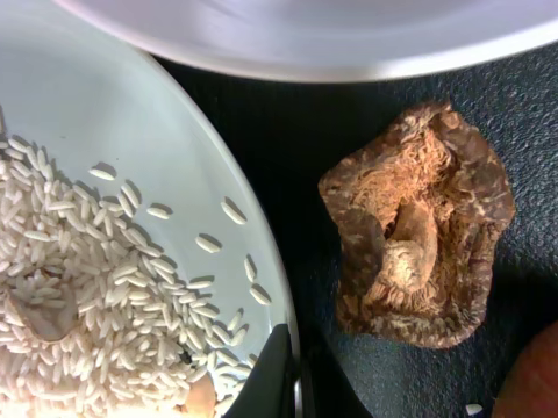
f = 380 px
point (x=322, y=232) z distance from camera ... 94 millimeters
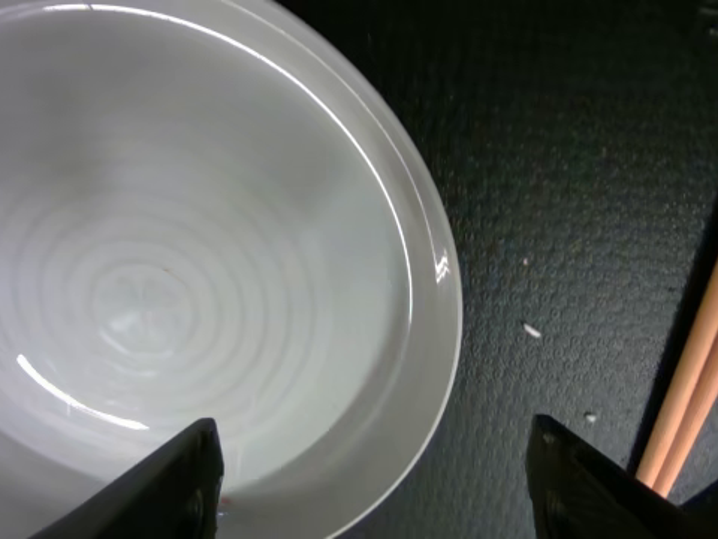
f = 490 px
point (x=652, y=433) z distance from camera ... 170 millimeters
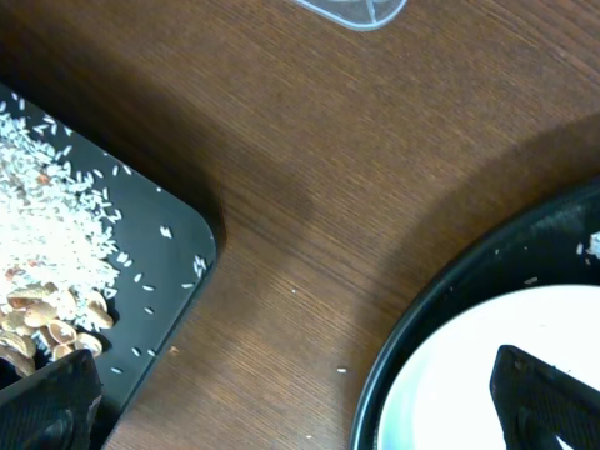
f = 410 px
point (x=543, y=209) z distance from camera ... 201 millimeters
